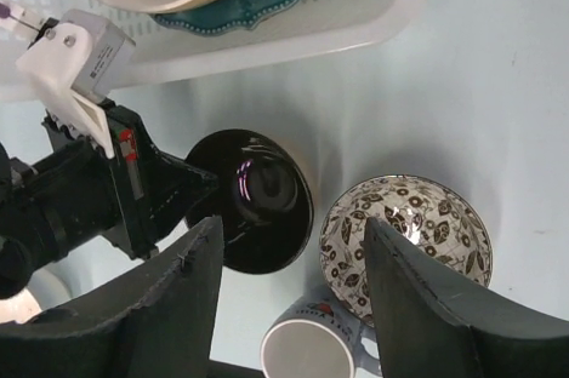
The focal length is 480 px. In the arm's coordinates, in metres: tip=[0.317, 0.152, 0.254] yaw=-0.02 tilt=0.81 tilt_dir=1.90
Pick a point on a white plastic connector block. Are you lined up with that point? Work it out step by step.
White plastic connector block: at (77, 58)
Where the gripper would land, going straight down: (397, 152)
Error right in the image ≈ -0.139 m
Error up in the image ≈ 0.061 m
Image right, in the arm's axes = (cos(yaw), sin(yaw)) = (cos(-0.02), sin(-0.02)) = (1.000, -0.020)
Image up, in the arm's axes = (-sin(yaw), cos(yaw)) = (0.020, 1.000)
Move = error right * image right + error up * image up = -0.139 * (1.000, -0.020) + 0.061 * (0.020, 1.000) = (-0.138, 0.064) m
Target = tip + move = (0.317, 0.152) + (-0.138, 0.064) = (0.179, 0.216) m
Distance to move = sqrt((-0.138)^2 + 0.064^2) = 0.152 m
Lined up (within 0.02 m)? 0.152 >= 0.02, so no
